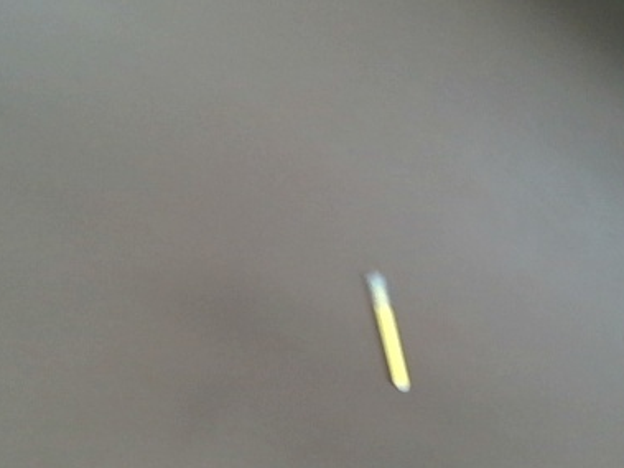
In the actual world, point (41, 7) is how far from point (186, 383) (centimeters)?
35.9 centimeters

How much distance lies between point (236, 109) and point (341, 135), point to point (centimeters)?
10.2 centimeters

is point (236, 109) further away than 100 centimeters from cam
Nope

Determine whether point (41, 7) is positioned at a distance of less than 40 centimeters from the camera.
Nope

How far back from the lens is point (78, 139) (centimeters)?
56.0 centimeters

